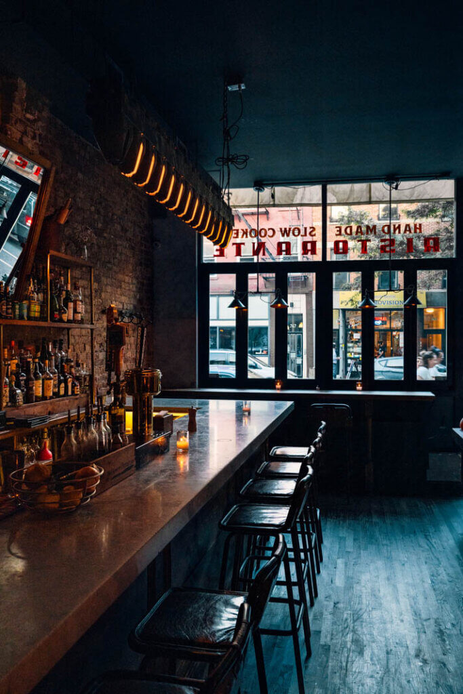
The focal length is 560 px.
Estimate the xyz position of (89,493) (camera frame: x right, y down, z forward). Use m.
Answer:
(-0.44, 0.46, 1.77)

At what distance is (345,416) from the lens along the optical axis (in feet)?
18.6

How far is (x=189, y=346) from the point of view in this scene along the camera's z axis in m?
7.12

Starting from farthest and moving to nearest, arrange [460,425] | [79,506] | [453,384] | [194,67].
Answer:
[453,384], [460,425], [194,67], [79,506]

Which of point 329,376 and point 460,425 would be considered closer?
point 460,425

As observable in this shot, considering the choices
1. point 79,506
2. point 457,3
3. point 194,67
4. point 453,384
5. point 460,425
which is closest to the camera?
point 79,506

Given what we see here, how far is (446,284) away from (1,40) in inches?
208

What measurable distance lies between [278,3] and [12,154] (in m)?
1.92

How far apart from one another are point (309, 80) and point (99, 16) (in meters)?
1.52

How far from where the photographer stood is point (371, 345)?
22.6ft

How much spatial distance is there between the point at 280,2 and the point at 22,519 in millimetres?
2897

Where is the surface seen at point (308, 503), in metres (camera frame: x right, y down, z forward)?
(0.52, 1.06, 3.79)

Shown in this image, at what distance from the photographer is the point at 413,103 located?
436cm

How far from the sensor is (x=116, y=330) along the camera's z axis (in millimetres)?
5797

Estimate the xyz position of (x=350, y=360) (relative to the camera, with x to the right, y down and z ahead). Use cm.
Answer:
(147, 17, 694)

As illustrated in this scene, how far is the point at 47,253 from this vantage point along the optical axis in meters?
4.30

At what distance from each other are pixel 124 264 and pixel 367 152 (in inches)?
111

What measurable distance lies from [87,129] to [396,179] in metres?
3.46

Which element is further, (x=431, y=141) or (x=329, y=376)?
(x=329, y=376)

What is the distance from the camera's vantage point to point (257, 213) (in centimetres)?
726

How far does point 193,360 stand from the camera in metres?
7.12

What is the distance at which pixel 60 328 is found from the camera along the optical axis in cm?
479

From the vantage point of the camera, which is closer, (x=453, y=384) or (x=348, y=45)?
(x=348, y=45)
